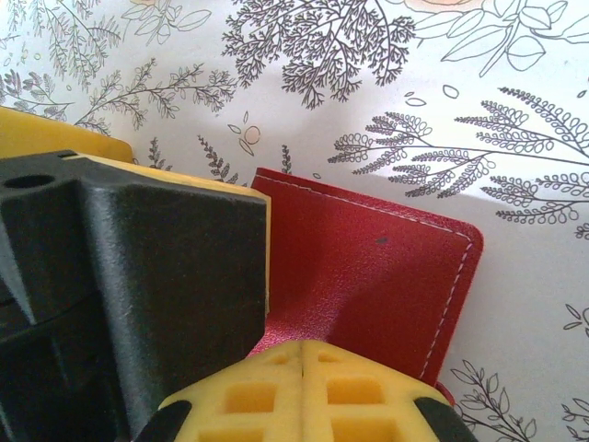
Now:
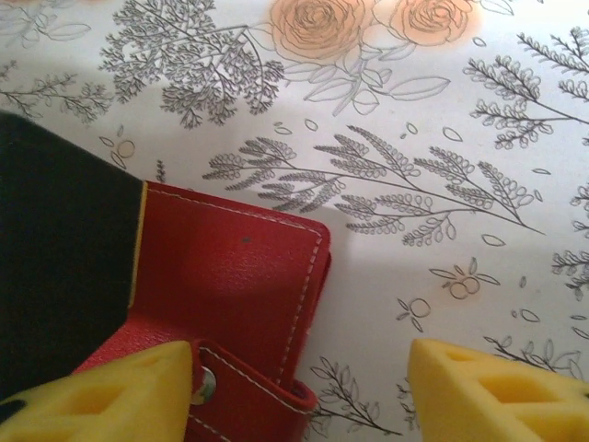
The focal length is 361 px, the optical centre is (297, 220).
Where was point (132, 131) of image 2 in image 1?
[257, 116]
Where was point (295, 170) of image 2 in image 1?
[432, 149]
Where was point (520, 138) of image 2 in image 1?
out of view
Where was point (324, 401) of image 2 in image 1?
[466, 406]
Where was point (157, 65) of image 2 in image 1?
[275, 42]
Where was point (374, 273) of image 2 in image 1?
[532, 272]
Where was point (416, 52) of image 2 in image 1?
out of view
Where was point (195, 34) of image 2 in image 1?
[311, 0]
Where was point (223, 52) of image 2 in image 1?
[342, 15]
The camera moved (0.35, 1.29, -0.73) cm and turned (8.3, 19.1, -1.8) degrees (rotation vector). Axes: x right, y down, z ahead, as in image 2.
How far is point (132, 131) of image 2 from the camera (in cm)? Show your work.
Match in image 1: (257, 116)
Lens distortion: small
With the camera's turn undone = (257, 116) rotated by (-8.3, -19.1, 1.8) degrees = (132, 161)
Parallax in y = 161 − 131 = 30 px
Pixels from centre = 161 − 220 = -59 px
Depth = (focal length × move down − pixels from centre × move ahead) / parallax = (361 × 1.29 − (-59) × (-0.73)) / 30 = (465.69 − 43.07) / 30 = 422.62 / 30 = 14.1 cm
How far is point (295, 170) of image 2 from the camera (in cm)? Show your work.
Match in image 1: (432, 149)
Lens distortion: small
With the camera's turn undone = (432, 149) rotated by (-8.3, -19.1, 1.8) degrees = (306, 207)
Parallax in y = 207 − 170 = 37 px
Pixels from centre = 207 − 220 = -13 px
Depth = (focal length × move down − pixels from centre × move ahead) / parallax = (361 × 1.29 − (-13) × (-0.73)) / 37 = (465.69 − 9.49) / 37 = 456.2 / 37 = 12.3 cm
